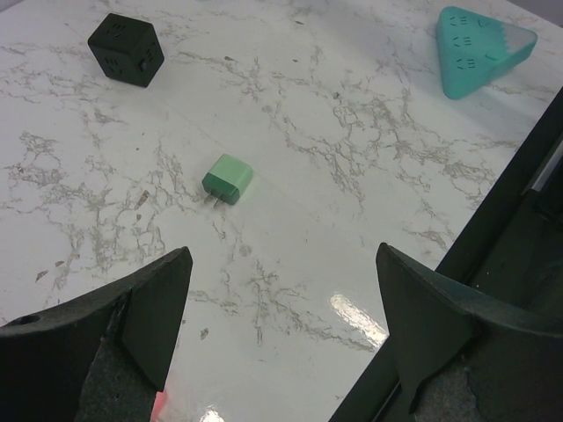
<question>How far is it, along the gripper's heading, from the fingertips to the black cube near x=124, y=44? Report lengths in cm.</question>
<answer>33.9</answer>
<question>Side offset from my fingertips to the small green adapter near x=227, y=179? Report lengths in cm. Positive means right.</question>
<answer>-6.3</answer>
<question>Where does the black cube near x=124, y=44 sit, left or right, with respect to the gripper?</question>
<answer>left</answer>
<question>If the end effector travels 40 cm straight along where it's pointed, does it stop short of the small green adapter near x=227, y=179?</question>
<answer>Nope</answer>
